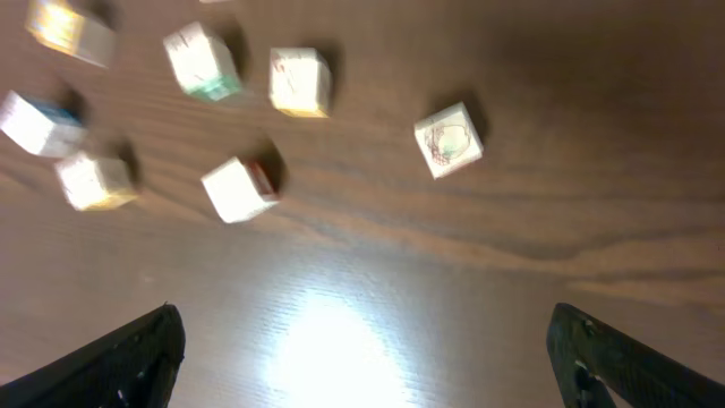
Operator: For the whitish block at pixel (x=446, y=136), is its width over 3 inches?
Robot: no
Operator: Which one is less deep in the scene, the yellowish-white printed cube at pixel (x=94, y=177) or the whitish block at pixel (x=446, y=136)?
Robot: the whitish block
